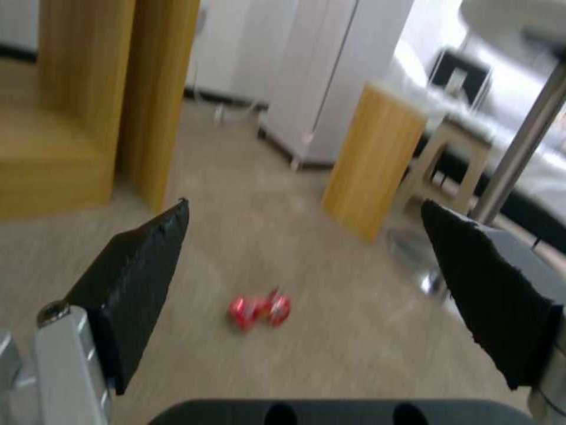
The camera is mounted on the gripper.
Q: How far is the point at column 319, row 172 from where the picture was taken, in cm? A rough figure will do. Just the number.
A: 156
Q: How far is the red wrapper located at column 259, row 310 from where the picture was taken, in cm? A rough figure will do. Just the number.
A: 58
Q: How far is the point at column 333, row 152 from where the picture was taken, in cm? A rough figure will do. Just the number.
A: 160
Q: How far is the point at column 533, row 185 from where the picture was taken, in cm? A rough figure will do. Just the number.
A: 180
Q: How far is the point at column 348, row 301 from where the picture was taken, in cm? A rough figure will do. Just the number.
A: 80
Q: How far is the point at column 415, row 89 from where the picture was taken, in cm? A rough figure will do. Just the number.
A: 217
